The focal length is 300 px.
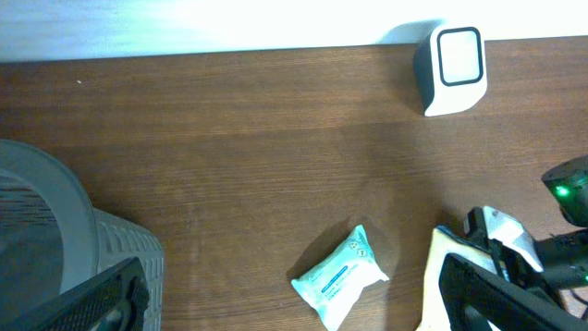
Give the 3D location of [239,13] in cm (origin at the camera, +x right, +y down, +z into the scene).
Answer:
(-7.9, -22.2, 43.6)

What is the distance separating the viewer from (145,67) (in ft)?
1.64

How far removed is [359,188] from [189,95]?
0.32 metres

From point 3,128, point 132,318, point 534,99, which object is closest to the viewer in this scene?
point 132,318

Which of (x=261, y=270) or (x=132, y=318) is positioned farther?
(x=261, y=270)

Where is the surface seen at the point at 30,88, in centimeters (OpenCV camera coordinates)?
(-42.4, -12.4, 48.0)

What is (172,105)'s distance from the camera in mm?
488

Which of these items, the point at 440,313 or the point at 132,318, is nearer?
the point at 132,318

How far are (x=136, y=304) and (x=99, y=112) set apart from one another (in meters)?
0.48

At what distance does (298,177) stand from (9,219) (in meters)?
0.39

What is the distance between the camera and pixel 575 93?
543 millimetres

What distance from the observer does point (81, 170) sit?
0.46 m

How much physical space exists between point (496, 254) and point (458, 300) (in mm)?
324

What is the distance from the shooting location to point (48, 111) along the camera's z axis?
1.554 feet

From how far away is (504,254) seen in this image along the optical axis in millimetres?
349

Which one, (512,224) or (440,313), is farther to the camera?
(440,313)

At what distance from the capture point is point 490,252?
1.134ft

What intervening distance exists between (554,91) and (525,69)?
0.06 meters

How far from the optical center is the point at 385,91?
518mm

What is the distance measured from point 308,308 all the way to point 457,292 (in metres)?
0.39

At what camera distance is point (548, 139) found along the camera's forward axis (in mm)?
519

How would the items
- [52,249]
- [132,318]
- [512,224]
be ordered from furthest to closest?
1. [52,249]
2. [512,224]
3. [132,318]

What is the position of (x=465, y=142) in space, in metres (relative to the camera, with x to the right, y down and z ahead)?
(0.292, -0.039, 0.507)
